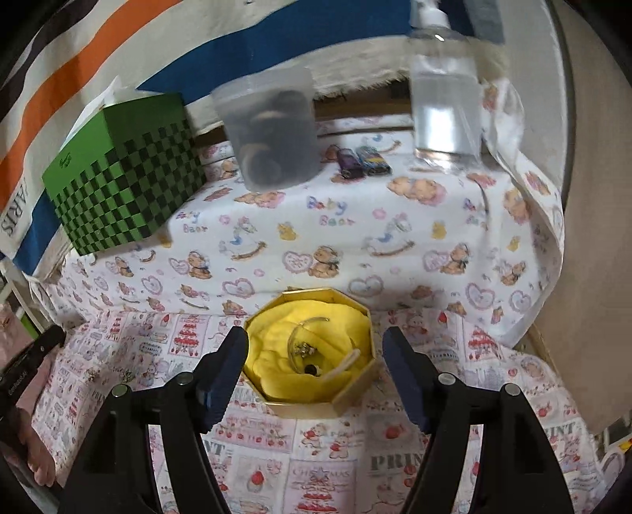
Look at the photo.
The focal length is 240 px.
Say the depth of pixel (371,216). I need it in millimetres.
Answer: 188
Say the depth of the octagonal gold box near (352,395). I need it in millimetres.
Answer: 169
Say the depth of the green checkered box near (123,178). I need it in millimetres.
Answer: 148
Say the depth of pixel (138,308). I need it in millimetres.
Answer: 300
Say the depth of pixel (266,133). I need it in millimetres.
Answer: 175
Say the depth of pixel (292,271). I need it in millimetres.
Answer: 233
